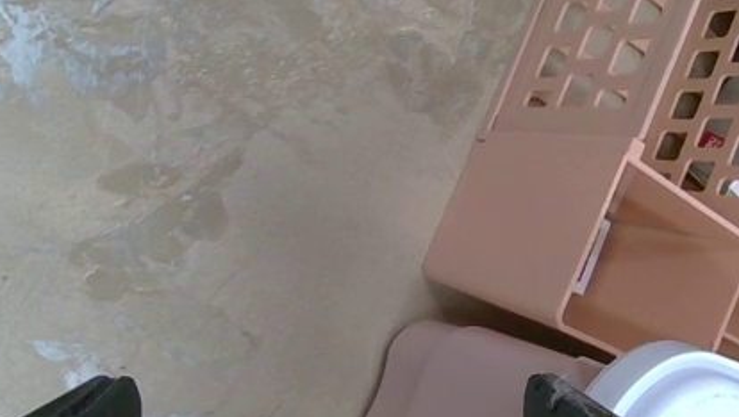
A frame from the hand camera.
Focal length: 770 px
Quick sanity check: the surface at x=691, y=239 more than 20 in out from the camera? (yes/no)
no
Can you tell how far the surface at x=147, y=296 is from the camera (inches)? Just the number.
11.0
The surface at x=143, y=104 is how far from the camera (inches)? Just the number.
10.7
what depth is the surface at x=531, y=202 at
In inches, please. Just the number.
11.4
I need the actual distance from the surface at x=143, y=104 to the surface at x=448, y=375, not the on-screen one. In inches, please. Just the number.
5.7
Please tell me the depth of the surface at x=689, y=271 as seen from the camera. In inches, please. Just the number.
12.5
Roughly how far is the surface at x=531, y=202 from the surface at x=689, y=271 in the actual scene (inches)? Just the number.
3.2
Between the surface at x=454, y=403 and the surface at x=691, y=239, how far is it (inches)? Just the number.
5.1
